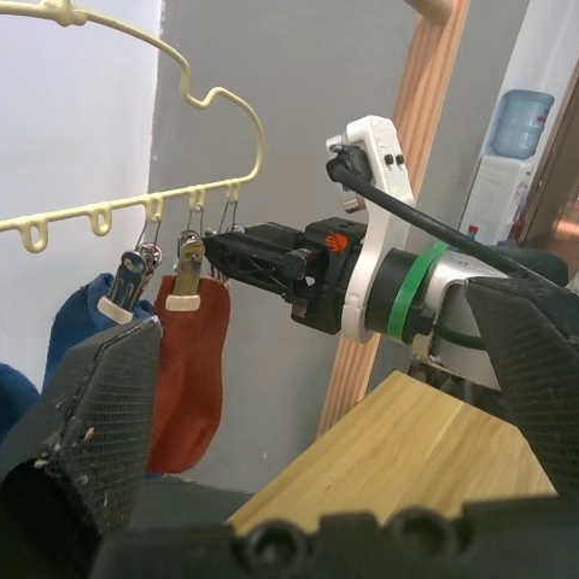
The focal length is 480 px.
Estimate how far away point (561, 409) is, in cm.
7.5
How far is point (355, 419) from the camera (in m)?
0.531
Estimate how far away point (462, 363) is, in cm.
23.5
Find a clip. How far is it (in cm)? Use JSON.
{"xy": [185, 298], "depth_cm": 27.6}
